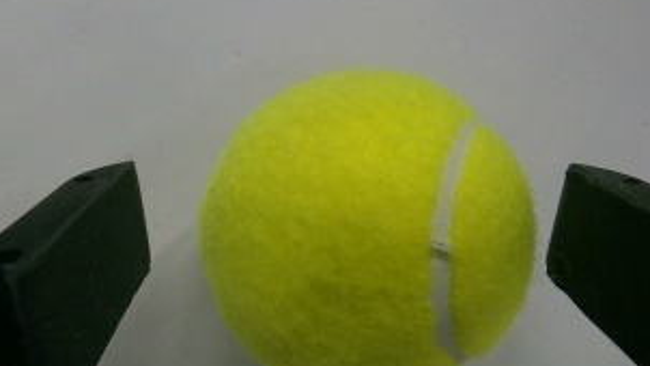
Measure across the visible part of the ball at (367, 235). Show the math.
Physical span ≈ 5.5 cm
Edge pixels: (251, 352), (479, 124)
Span in pixels = √((479 - 251)² + (352 - 124)²) = 322 px
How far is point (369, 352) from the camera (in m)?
0.071
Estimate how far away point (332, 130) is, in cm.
7.1
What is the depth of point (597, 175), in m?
0.085
